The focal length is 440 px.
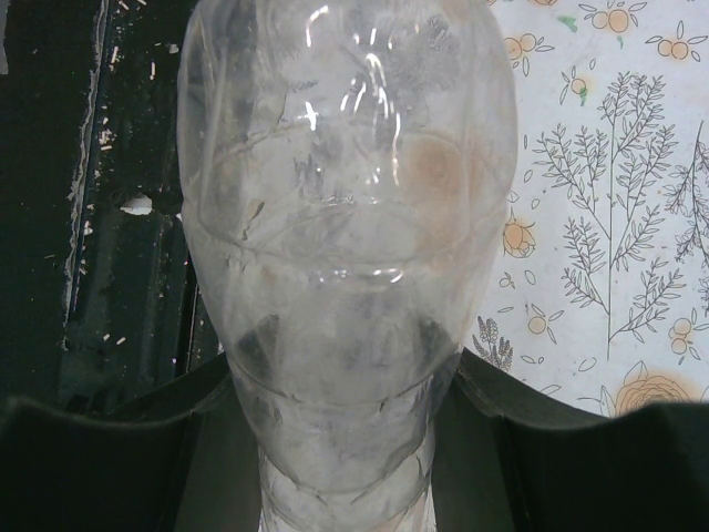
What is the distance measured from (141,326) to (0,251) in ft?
0.290

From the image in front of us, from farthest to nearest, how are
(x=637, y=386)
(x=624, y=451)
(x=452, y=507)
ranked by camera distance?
(x=637, y=386)
(x=452, y=507)
(x=624, y=451)

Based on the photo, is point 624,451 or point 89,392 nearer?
point 624,451

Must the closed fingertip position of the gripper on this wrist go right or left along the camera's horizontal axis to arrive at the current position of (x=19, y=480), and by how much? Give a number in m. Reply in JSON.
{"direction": "left", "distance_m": 0.026}

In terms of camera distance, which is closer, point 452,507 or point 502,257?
point 452,507

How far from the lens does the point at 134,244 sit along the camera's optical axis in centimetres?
24.0

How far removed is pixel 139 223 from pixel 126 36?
0.355 ft

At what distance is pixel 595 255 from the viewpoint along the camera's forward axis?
9.09 inches

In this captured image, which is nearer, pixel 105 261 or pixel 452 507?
pixel 452 507

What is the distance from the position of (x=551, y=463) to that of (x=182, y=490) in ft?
0.155

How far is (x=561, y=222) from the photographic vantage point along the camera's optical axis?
0.232m

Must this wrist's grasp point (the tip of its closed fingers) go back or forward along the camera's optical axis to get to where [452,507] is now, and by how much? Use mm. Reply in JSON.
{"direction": "back", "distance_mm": 59}

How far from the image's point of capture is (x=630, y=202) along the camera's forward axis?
0.232m

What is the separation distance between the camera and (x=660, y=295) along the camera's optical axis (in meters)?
0.229

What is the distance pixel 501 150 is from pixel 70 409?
27.2 centimetres

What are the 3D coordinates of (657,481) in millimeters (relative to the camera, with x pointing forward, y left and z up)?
(35, -24, -17)

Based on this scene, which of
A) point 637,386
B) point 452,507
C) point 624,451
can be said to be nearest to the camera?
point 624,451

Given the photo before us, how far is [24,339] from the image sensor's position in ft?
0.772

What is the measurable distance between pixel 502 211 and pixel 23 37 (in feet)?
0.930

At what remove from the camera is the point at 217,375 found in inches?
3.69

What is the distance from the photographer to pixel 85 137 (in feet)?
0.789

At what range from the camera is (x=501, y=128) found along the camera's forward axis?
9.10 inches

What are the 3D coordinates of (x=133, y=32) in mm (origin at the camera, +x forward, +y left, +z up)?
(246, 126, 136)

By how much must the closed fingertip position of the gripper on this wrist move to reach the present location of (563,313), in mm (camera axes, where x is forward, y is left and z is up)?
(81, -112, -3)

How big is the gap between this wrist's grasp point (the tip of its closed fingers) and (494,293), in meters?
0.112

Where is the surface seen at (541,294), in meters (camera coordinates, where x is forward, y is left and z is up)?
(0.231, -0.099, -0.012)
